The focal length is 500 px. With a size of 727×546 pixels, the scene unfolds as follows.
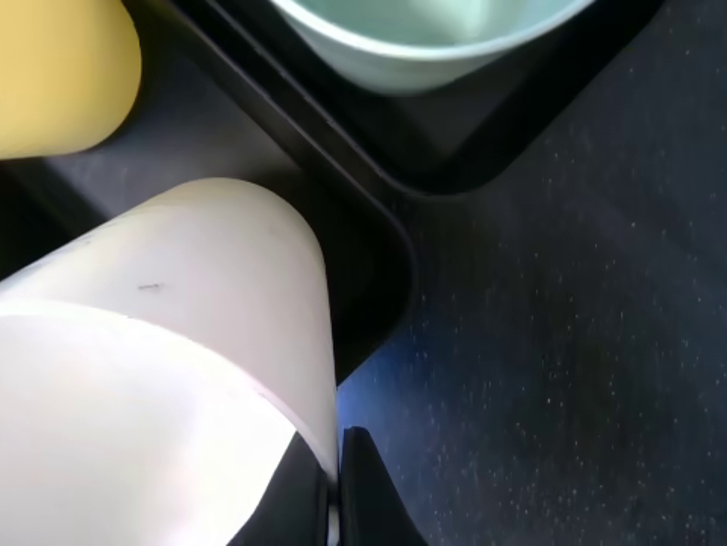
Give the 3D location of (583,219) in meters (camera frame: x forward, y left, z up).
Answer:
(0.161, -0.069, 0.017)

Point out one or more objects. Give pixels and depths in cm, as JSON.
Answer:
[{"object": "cream cup", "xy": [137, 396], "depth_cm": 11.4}]

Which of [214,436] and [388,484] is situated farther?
[214,436]

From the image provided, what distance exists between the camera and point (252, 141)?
6.11 inches

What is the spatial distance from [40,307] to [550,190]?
143mm

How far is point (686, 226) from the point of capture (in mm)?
162

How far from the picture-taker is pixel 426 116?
6.14 inches

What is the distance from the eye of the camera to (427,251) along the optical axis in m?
0.16

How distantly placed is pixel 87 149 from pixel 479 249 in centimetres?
12.9

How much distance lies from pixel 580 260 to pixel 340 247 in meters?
0.08

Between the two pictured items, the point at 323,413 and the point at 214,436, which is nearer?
the point at 323,413

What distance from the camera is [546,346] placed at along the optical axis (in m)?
0.17

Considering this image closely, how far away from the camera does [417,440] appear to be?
172 mm

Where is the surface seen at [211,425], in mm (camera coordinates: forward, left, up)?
(118, 37, -37)

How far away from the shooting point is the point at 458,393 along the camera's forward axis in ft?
0.56

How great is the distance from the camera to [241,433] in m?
0.12

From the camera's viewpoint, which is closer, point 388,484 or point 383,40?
point 388,484

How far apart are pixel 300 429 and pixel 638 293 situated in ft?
0.44
